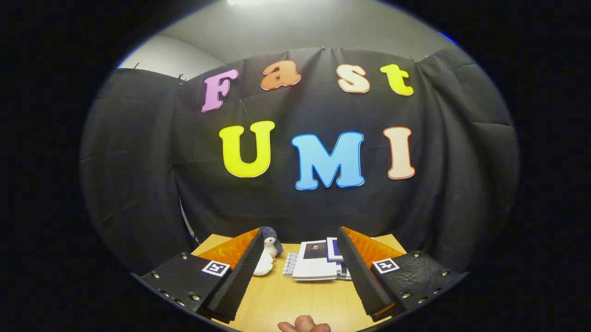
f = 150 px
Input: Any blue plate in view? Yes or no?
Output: No
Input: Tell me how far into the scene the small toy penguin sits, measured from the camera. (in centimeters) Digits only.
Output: 54.1
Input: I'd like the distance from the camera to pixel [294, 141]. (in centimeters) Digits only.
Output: 70.4
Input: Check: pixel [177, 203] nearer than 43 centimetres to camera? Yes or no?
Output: No
